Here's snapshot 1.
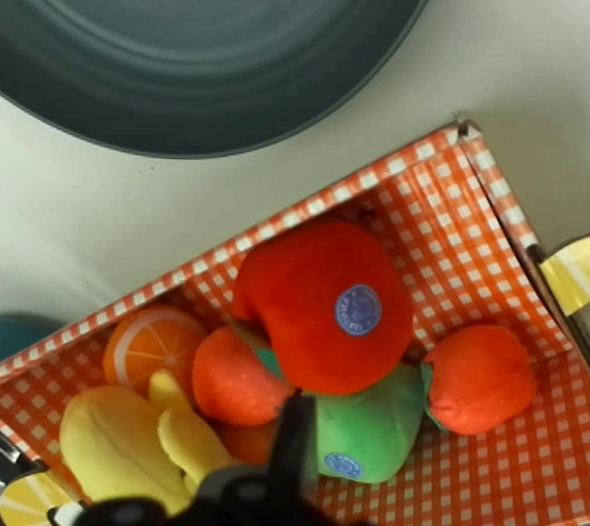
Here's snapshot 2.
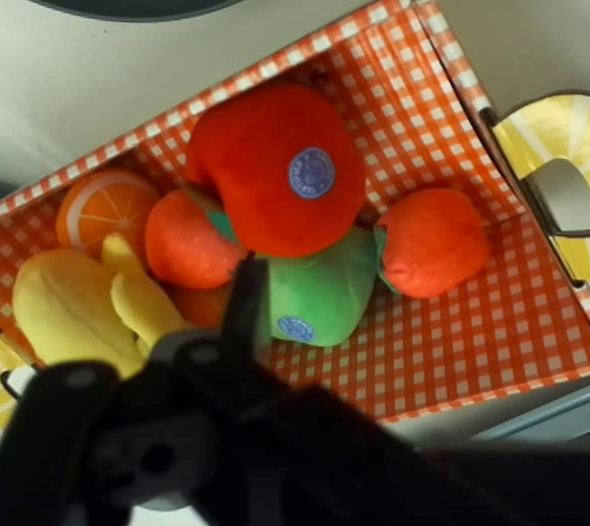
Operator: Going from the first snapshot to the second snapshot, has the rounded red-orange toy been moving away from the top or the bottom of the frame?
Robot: the bottom
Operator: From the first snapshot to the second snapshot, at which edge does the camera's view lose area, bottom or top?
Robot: top
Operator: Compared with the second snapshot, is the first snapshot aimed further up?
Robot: yes
